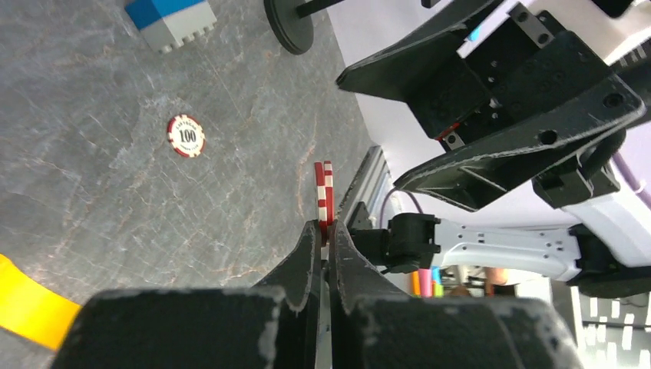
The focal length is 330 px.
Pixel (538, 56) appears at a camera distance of 19.5 centimeters.
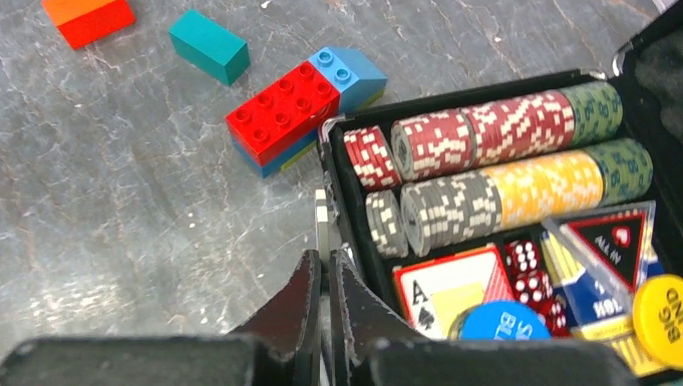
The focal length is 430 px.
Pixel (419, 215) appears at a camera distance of 23.8 centimeters.
